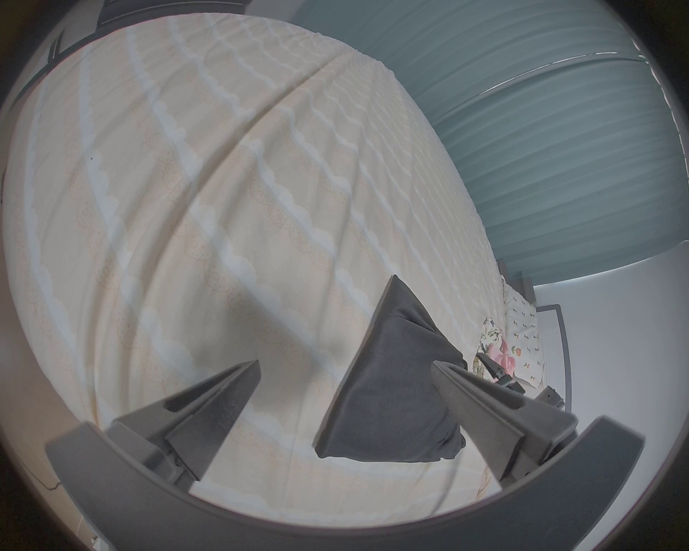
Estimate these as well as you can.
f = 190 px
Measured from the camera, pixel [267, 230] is 0.15m away.
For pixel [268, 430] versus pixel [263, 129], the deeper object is pixel [263, 129].
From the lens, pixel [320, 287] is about 0.17m away.
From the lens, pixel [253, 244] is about 0.14m away.
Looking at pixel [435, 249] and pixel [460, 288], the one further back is pixel [460, 288].
